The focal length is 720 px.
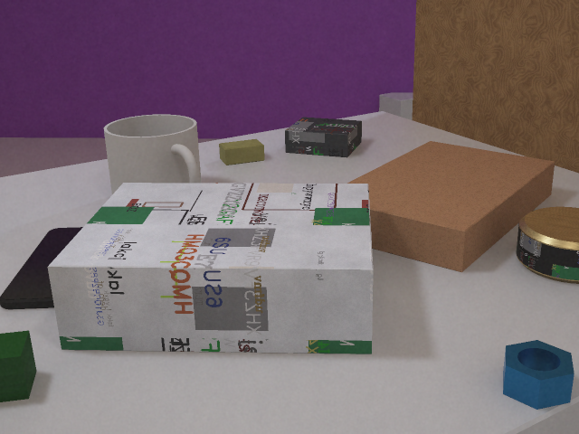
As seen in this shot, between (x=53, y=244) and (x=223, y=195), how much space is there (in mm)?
167

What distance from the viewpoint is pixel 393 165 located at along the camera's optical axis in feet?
2.380

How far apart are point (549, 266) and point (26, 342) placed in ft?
1.251

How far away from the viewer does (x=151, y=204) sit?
56.4 cm

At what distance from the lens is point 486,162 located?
2.383ft

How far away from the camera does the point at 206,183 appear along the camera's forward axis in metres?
0.606

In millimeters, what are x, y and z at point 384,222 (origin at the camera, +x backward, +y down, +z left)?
(-610, 5, -81)

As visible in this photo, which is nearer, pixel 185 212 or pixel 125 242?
pixel 125 242

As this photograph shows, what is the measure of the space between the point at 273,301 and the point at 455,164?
1.093 ft

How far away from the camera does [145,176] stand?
27.63 inches

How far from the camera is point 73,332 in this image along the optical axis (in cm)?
48.4

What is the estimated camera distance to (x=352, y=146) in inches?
35.12

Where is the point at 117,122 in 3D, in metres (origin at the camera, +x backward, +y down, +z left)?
(-0.748, -0.097, 0.177)

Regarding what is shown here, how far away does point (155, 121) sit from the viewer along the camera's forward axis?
77.1 cm

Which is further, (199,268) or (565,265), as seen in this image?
(565,265)

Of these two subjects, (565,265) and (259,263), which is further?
(565,265)

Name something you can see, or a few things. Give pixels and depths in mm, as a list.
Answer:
- box (451, 201): 626 mm
- mug (152, 151): 693 mm
- block (2, 367): 430 mm

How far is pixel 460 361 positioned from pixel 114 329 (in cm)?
22.7
